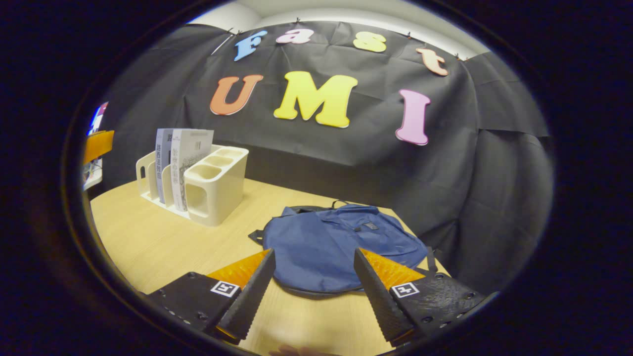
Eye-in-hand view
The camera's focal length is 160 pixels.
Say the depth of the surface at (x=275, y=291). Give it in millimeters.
Estimated at 220 mm.

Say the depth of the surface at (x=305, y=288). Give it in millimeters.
Estimated at 206 mm.

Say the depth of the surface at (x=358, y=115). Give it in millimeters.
Estimated at 620 mm.

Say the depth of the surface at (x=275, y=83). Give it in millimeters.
Estimated at 633 mm.

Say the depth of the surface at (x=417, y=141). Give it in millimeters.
Estimated at 563 mm.

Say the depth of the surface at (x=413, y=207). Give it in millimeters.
Estimated at 700 mm.

